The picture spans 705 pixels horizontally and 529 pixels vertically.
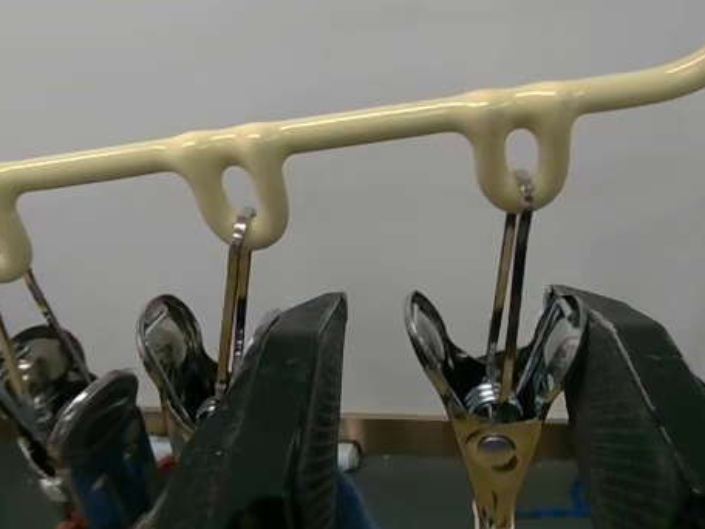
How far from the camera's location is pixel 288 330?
0.083m

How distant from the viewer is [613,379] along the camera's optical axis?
76mm

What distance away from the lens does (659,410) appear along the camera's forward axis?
65 mm

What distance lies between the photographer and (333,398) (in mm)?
84

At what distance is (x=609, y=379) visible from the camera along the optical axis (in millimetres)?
78

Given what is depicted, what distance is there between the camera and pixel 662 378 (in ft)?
0.227

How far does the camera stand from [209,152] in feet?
0.365

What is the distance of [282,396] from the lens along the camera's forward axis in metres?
0.070

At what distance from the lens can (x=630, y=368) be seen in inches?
2.80

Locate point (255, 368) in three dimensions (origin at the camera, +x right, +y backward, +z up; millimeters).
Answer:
(-12, -76, -13)
